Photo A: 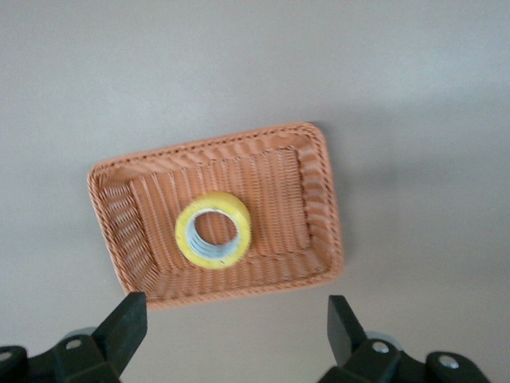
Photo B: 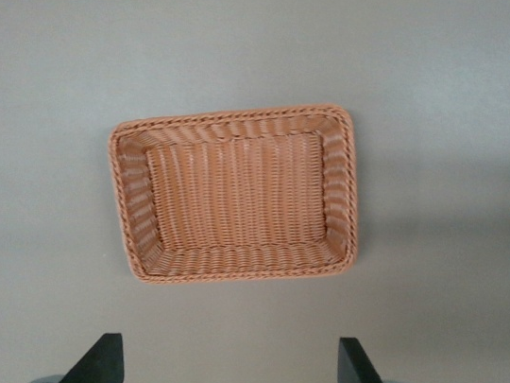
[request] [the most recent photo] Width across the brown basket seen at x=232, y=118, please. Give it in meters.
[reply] 0.240 m
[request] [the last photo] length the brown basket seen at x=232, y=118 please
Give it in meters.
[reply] 0.347 m
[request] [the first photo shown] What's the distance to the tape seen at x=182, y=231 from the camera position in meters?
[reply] 0.463 m
